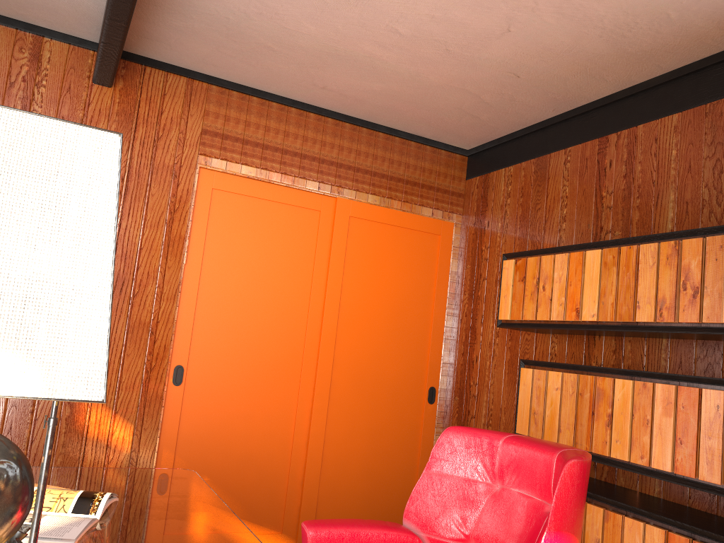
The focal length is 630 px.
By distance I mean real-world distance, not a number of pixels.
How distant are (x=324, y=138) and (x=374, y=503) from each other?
224 cm

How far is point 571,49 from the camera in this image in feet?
9.10

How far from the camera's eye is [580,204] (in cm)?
328

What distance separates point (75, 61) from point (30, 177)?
118 inches

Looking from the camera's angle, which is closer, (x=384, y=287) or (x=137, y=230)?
(x=137, y=230)

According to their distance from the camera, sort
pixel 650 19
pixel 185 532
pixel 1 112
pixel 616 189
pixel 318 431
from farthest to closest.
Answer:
pixel 318 431, pixel 616 189, pixel 650 19, pixel 185 532, pixel 1 112

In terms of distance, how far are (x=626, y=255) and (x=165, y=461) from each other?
250cm

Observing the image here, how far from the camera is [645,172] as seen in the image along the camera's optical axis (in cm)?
294

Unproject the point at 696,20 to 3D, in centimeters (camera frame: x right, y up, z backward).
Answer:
(131, 98, -245)

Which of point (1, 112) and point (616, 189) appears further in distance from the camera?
point (616, 189)

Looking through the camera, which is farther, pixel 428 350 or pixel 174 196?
pixel 428 350

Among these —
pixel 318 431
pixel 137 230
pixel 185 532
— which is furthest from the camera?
pixel 318 431

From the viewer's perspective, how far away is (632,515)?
239 centimetres

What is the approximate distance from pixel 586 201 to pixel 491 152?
95 cm

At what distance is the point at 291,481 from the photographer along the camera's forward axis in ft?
11.9

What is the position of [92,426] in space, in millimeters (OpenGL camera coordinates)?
(-1345, -776, -3135)

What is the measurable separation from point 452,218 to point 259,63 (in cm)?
165

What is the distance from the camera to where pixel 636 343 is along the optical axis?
2838 millimetres

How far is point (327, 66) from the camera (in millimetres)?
3217

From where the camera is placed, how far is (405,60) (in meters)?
3.05

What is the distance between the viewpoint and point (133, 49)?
3258 mm

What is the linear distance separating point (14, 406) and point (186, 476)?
121cm

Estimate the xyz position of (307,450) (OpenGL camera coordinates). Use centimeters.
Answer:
(-32, -104, -365)
